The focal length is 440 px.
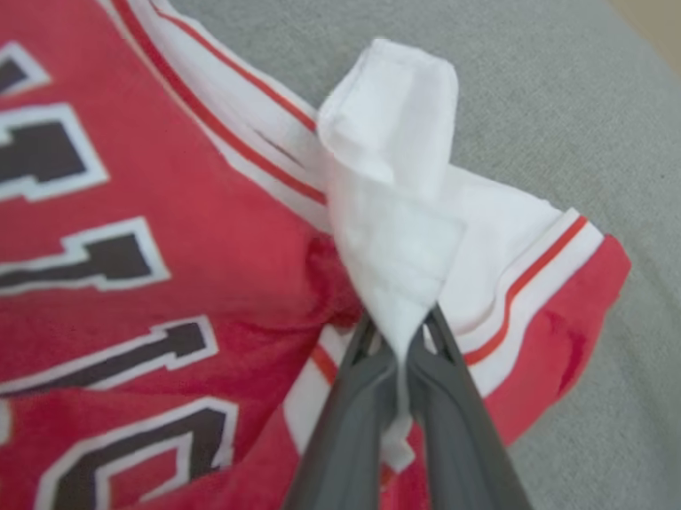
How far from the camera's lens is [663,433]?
0.587 ft

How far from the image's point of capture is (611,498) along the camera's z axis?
155mm

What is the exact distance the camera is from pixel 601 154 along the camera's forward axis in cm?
25.3

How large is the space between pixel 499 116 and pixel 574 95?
0.279 feet

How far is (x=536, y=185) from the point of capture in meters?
0.214

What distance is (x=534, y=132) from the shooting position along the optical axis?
0.764 feet

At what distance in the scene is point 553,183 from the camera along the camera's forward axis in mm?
222

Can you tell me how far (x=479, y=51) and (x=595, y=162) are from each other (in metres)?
0.097

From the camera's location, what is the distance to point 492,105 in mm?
225

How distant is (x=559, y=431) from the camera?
6.26 inches

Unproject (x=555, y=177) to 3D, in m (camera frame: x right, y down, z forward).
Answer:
(0.115, -0.041, 0.224)

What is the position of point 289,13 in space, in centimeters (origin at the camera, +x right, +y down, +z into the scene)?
(-2.4, -11.2, 20.2)

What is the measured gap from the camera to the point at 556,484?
0.489ft

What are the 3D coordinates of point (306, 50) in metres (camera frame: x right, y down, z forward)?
(-0.015, -0.091, 0.193)
